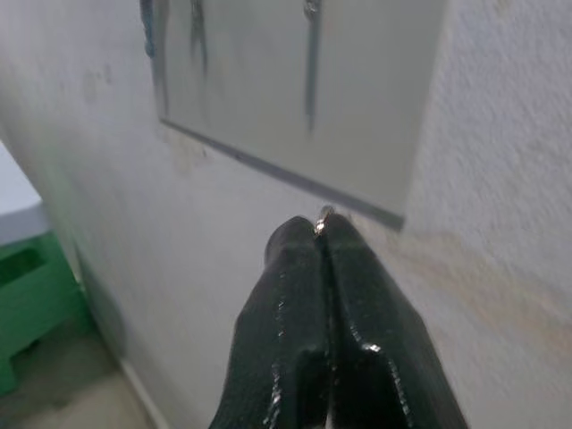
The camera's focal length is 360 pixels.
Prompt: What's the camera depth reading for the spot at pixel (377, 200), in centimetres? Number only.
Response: 20.1

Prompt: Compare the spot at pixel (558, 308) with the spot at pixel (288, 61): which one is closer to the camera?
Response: spot at pixel (558, 308)

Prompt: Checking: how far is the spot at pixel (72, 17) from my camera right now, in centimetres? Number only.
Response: 53.8

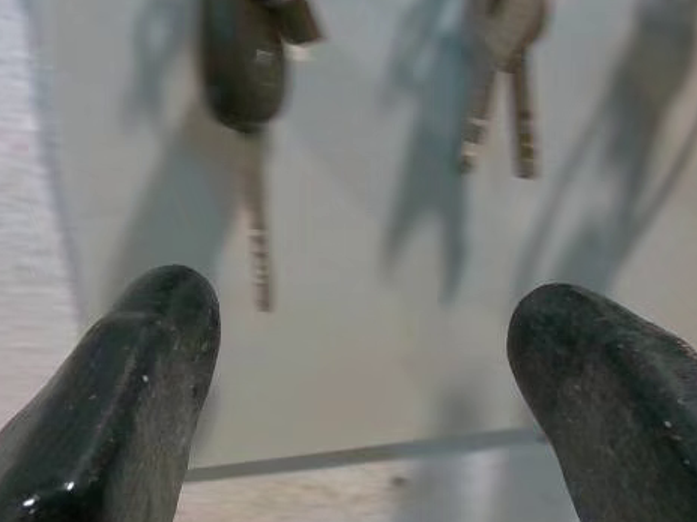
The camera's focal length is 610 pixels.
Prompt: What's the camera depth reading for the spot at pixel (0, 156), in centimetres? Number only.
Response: 16.1

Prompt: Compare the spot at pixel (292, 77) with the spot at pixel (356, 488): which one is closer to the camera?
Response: spot at pixel (292, 77)

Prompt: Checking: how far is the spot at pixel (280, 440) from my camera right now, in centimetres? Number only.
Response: 20.7

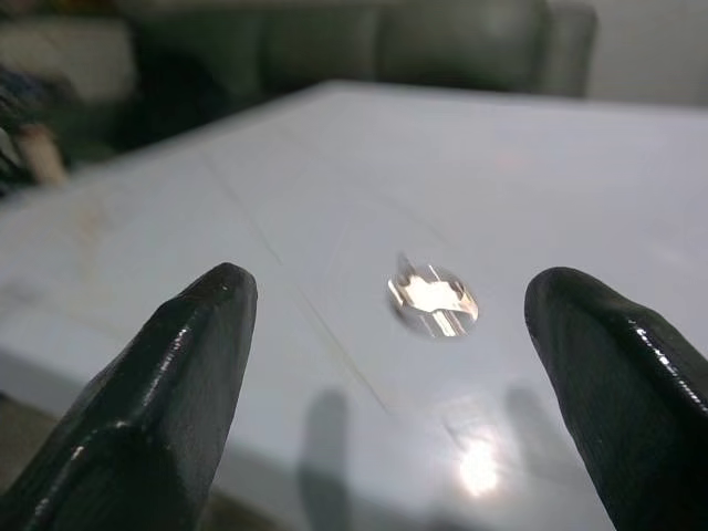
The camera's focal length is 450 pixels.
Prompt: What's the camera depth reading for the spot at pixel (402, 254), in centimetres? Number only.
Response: 30.6

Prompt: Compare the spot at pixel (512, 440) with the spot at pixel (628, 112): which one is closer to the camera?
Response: spot at pixel (512, 440)

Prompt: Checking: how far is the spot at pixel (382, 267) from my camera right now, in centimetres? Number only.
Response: 29.1

